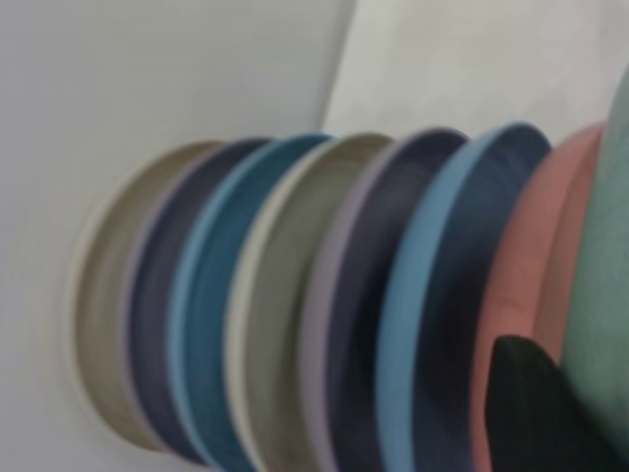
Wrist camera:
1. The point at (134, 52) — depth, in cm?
approximately 49.6 cm
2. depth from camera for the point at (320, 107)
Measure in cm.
approximately 58.0 cm
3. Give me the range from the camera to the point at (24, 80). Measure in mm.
approximately 445 mm
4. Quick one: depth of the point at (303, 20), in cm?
approximately 57.4 cm
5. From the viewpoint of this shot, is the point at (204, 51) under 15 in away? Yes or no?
no
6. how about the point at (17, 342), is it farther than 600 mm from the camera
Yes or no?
no
